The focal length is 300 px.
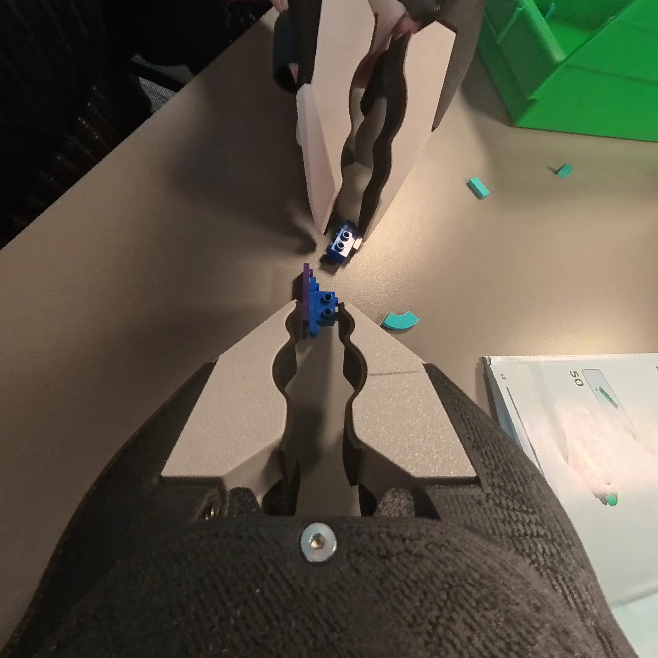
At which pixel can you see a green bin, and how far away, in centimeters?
(586, 48), 20.2 centimeters

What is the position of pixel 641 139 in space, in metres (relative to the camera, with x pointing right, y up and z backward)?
(0.316, 0.191, -0.317)

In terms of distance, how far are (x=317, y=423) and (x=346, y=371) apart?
0.141 feet

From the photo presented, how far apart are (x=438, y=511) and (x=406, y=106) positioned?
0.558 ft

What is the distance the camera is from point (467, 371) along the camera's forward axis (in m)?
0.175

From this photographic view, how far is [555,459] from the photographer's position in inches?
6.23

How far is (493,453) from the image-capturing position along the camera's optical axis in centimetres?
6.9

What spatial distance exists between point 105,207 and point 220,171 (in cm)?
6.2

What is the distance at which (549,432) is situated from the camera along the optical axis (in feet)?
0.542

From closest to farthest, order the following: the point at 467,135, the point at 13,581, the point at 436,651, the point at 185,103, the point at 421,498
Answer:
1. the point at 436,651
2. the point at 421,498
3. the point at 13,581
4. the point at 185,103
5. the point at 467,135

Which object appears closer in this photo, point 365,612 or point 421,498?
point 365,612

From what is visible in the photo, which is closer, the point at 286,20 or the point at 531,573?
the point at 531,573

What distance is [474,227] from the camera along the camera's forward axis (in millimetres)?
214

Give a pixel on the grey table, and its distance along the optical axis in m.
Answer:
(155,283), 0.141 m

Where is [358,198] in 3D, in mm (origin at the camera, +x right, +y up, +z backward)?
(19, 83, -193)

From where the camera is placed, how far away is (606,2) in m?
0.364

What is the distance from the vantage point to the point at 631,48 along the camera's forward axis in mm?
209

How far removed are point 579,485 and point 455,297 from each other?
4.48 inches

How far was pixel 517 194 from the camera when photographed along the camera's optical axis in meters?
0.239
